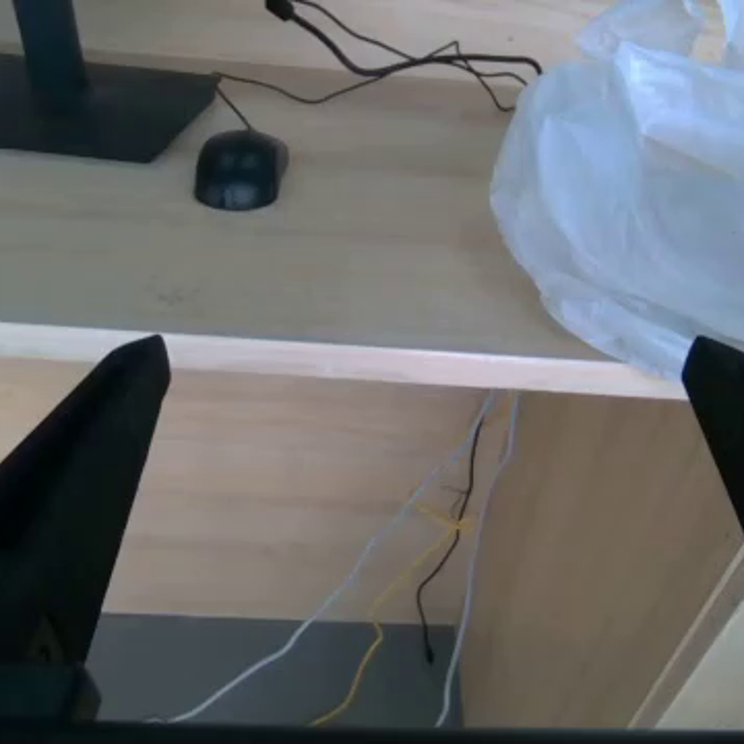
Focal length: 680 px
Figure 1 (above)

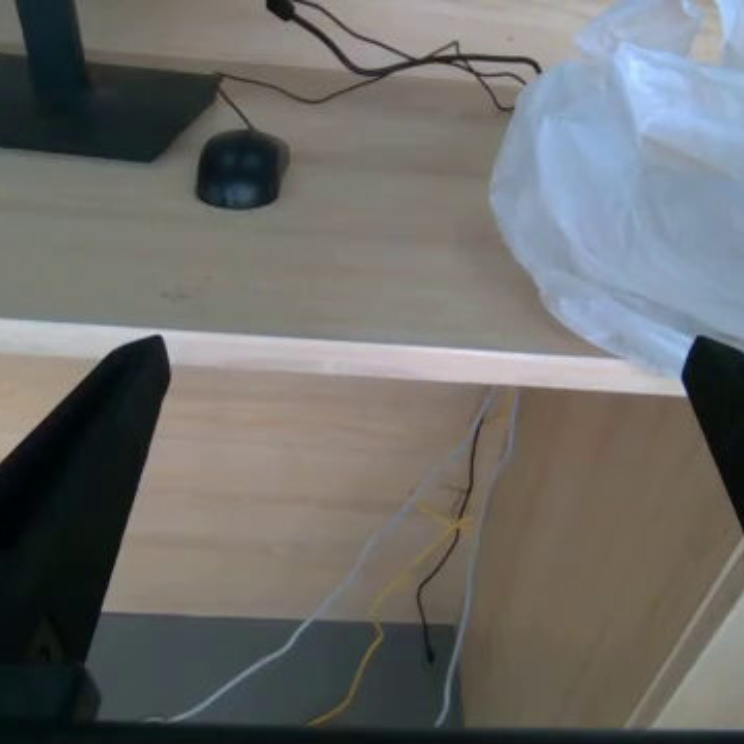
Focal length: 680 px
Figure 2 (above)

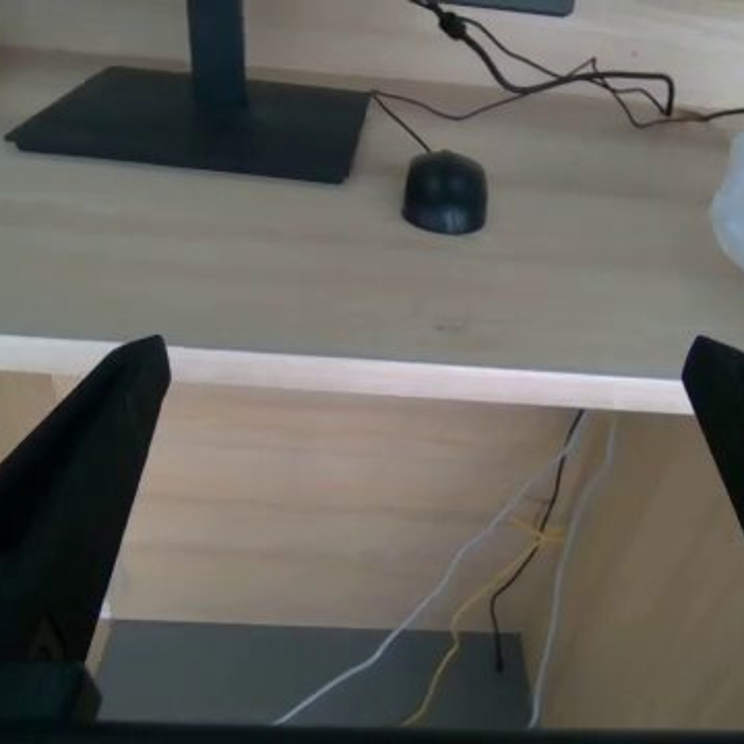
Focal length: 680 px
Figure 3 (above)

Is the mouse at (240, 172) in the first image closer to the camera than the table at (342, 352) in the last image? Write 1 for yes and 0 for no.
0
